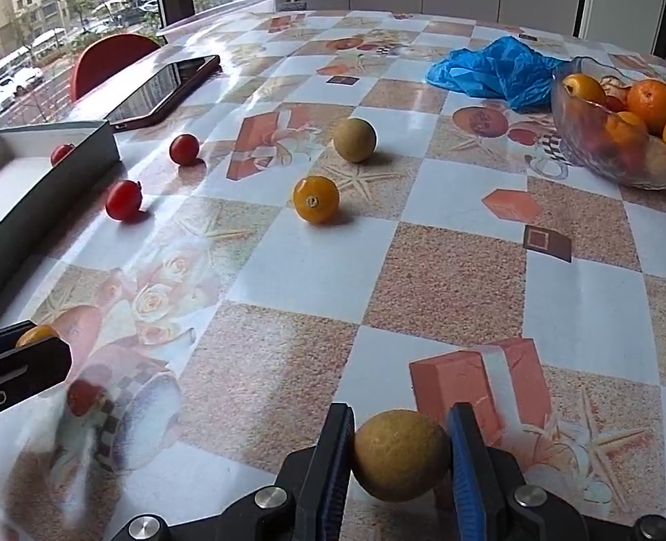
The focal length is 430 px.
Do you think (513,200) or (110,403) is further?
(513,200)

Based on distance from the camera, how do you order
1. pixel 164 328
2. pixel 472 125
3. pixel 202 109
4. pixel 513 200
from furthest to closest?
pixel 202 109, pixel 472 125, pixel 513 200, pixel 164 328

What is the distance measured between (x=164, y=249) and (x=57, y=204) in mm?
117

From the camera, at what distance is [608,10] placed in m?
1.004

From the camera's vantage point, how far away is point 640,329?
149 mm

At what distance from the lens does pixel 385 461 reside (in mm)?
95

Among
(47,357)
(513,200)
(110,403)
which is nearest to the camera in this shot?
(47,357)

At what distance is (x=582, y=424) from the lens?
12.6 centimetres

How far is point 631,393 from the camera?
13.0cm

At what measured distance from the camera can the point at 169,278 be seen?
200 mm

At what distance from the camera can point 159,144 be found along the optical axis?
0.309 meters

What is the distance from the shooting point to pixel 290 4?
1361mm

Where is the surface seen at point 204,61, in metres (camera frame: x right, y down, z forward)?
(-0.154, -0.240, 0.432)

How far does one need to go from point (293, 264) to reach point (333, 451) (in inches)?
4.61

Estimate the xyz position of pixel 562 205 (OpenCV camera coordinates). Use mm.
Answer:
(127, -39, 212)

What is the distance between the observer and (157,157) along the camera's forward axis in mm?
292

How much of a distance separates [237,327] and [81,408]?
80 mm

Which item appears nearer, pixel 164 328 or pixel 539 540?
pixel 539 540

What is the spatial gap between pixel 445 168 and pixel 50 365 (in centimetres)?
22.6

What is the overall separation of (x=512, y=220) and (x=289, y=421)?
14.8 centimetres

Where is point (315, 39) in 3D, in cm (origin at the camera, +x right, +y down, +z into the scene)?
(-3.1, -29.0, 47.7)

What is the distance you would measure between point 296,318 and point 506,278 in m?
0.093

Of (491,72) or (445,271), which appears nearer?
(445,271)
